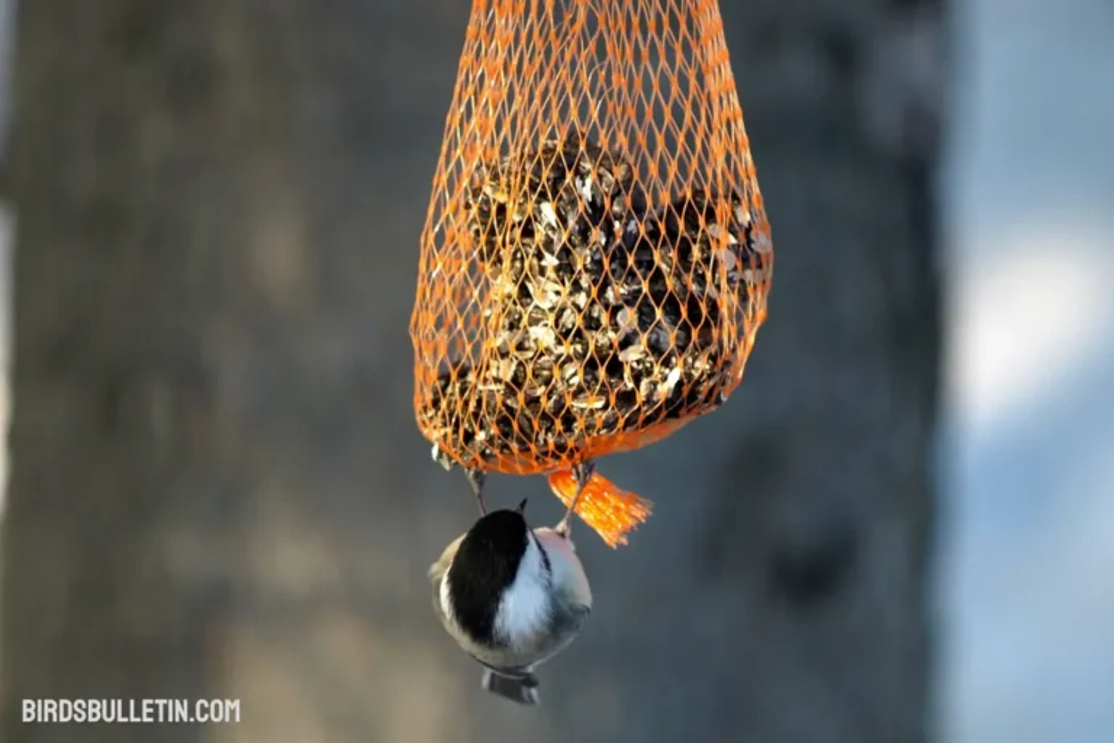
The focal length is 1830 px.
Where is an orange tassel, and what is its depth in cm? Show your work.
Pixel: (602, 505)
Edge pixels: (550, 478), (640, 523)
Size in the image = √((640 - 550)² + (523 - 478)²) = 101 px
Real size ≈ 4.4 cm
Distance = focal length × real size / size in the image = 1830 × 4.4 / 101 = 79.7 cm
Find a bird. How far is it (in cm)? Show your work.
Pixel: (511, 598)
Edge pixels: (508, 508), (515, 701)
Size in the image = √((515 - 508)² + (701 - 508)²) = 193 px
Real size ≈ 7.6 cm
Distance = focal length × real size / size in the image = 1830 × 7.6 / 193 = 72.1 cm
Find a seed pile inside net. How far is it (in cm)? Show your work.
Pixel: (592, 304)
Edge pixels: (470, 454), (688, 190)
Size in the image = √((688 - 470)² + (454 - 190)²) = 342 px
Real size ≈ 14.2 cm
Distance = focal length × real size / size in the image = 1830 × 14.2 / 342 = 76.0 cm
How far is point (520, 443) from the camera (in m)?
0.758
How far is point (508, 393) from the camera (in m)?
0.757
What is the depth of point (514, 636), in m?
0.716
